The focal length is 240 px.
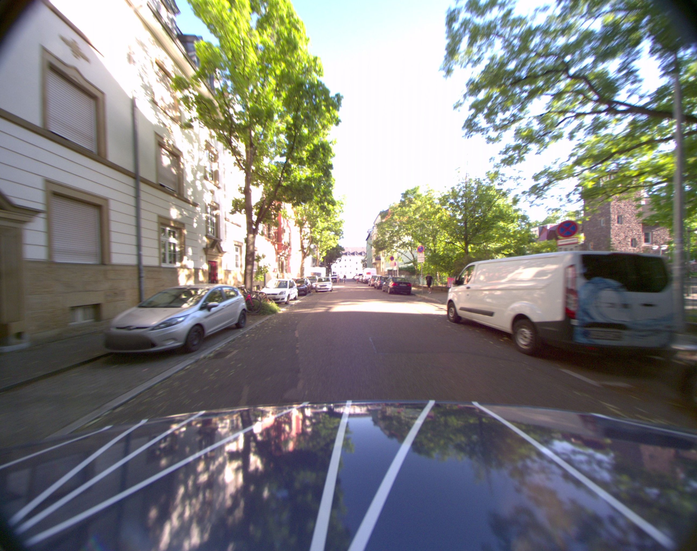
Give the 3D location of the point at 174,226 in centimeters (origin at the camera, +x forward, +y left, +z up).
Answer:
(1024, 734, 214)

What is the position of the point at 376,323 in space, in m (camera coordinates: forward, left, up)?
(8.32, -0.92, -1.54)

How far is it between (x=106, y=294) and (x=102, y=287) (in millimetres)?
243

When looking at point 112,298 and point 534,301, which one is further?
point 112,298

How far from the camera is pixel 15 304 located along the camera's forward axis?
5.22 metres

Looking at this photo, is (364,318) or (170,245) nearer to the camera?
(364,318)

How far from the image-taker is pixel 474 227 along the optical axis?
59.1ft

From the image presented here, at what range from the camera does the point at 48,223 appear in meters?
5.91

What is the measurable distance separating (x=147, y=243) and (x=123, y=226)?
3.40ft

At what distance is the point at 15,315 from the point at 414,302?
14584mm

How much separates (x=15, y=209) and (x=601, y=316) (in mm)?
11366

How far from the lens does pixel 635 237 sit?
34.0m

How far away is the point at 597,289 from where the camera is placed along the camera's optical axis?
378 centimetres

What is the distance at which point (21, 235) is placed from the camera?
5.37 metres

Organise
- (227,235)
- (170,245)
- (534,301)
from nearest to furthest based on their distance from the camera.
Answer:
(534,301)
(170,245)
(227,235)

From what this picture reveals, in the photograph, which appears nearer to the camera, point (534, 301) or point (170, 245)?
point (534, 301)

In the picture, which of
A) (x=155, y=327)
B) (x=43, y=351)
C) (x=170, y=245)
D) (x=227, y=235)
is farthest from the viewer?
(x=227, y=235)

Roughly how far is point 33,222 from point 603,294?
11198 millimetres

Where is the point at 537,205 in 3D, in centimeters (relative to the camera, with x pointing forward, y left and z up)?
(1123, -860, 331)

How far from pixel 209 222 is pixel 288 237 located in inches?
615

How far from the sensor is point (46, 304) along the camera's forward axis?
5.75 m

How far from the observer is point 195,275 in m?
11.5

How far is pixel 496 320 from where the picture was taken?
5568mm
